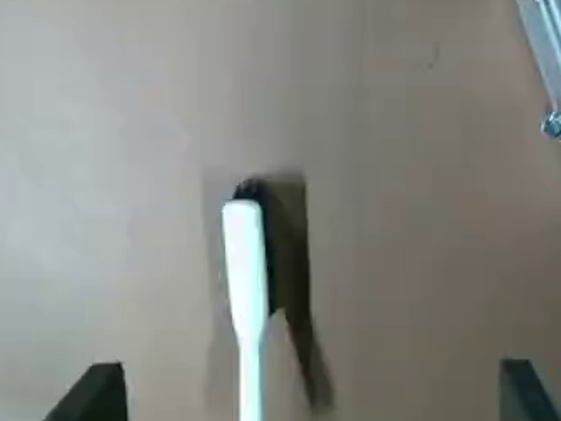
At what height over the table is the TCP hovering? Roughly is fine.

Roughly 50 centimeters.

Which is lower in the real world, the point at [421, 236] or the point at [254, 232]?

The point at [421, 236].

